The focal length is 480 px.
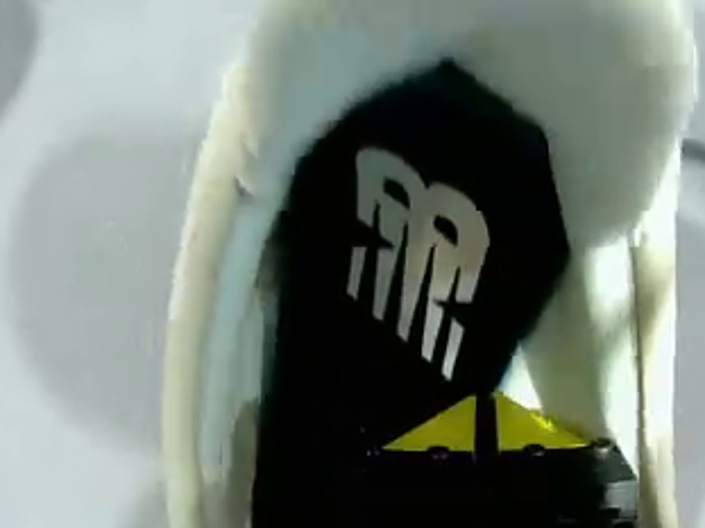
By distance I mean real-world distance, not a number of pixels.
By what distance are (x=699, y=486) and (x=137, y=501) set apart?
0.722 feet

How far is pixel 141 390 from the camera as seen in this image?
0.153 meters

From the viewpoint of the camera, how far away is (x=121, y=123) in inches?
6.08

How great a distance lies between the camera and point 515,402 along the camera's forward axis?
3.80 inches

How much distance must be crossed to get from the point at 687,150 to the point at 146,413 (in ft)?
0.728

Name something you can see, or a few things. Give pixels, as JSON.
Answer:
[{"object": "black insole", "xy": [420, 234]}]

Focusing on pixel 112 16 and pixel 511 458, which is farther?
pixel 112 16

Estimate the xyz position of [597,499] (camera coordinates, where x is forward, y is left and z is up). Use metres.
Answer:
(0.063, -0.036, -0.039)

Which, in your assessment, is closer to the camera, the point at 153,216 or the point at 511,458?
the point at 511,458

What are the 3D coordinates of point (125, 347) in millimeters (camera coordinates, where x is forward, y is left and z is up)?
(153, 81, -29)

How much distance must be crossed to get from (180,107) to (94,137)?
37 mm

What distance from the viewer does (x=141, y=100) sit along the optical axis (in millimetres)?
154

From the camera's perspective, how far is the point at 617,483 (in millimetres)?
64

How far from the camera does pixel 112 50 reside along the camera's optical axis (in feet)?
0.510

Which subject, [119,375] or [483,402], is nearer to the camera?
[483,402]

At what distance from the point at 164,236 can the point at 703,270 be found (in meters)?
0.195

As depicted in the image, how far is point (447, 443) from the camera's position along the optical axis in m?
0.087

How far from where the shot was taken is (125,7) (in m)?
0.156
